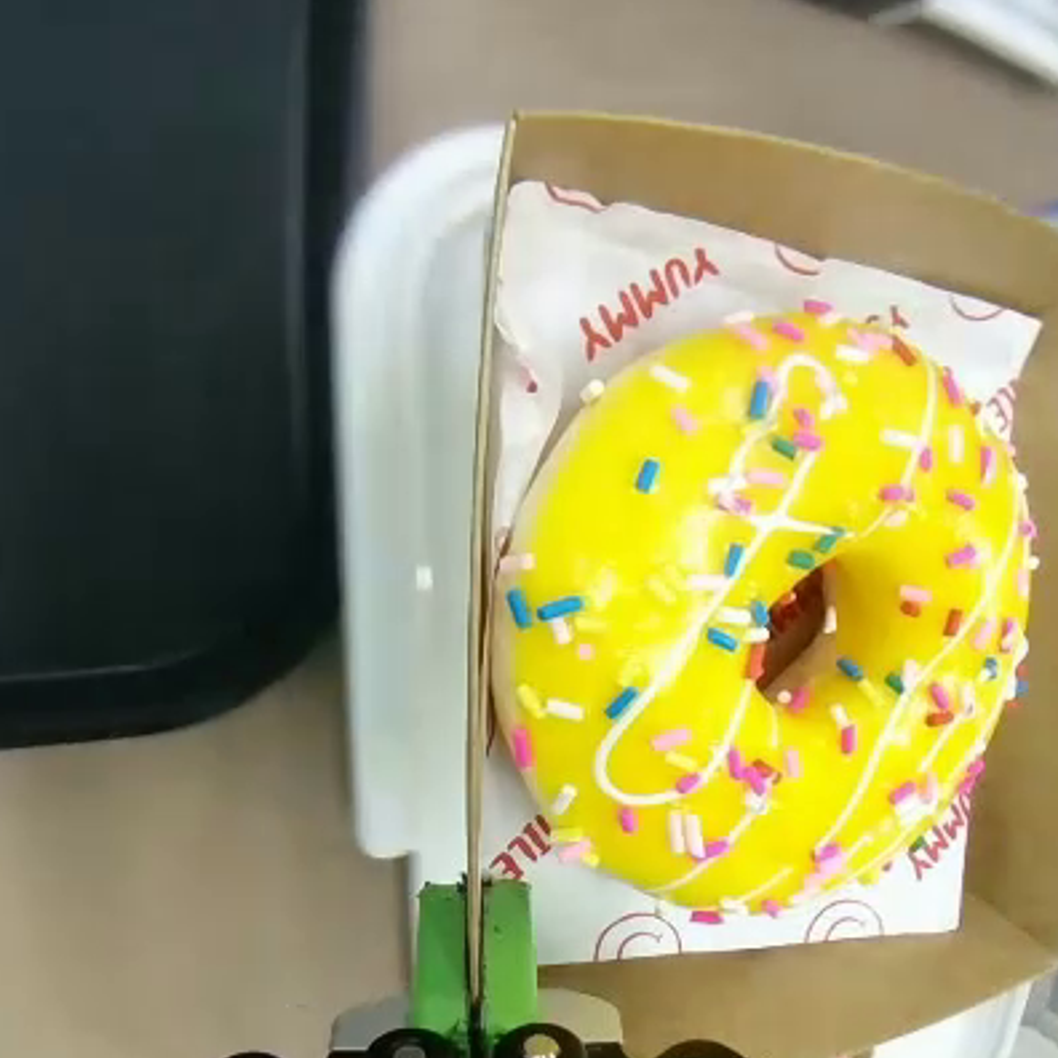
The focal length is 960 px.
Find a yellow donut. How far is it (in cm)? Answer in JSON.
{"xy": [778, 447], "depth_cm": 10.9}
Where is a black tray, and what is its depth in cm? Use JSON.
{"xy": [12, 228], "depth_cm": 19.0}
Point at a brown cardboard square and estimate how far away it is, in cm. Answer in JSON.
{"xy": [794, 1008], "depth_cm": 15.5}
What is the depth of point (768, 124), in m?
0.266
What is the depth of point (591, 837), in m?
0.124
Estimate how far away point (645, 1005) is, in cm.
15.1
